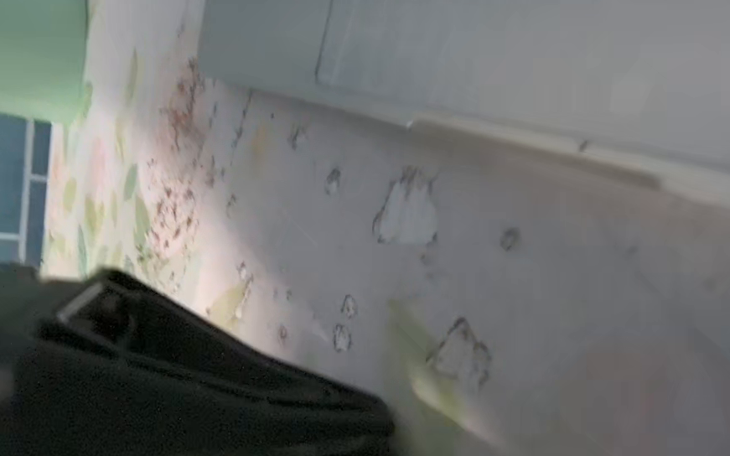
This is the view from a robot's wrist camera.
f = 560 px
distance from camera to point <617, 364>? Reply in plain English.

95 mm, roughly.

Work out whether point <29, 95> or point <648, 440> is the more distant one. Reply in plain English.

Point <29, 95> lies farther out.

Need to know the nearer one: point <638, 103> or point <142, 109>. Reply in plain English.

Pretty sure it's point <638, 103>.

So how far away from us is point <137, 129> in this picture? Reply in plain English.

It's 305 mm away.

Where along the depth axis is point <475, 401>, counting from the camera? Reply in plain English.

Maybe 116 mm.

